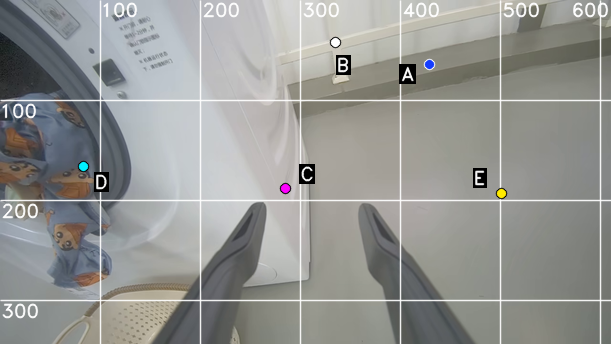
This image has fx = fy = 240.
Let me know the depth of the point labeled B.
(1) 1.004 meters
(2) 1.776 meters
1
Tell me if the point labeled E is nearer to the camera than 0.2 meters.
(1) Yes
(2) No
2
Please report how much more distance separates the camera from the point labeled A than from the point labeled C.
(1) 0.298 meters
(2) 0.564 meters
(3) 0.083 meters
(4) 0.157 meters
2
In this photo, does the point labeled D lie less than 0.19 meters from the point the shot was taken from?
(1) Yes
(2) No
2
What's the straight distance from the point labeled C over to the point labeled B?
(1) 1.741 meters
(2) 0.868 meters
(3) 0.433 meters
2
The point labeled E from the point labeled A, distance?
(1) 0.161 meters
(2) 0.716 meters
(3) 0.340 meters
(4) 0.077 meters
2
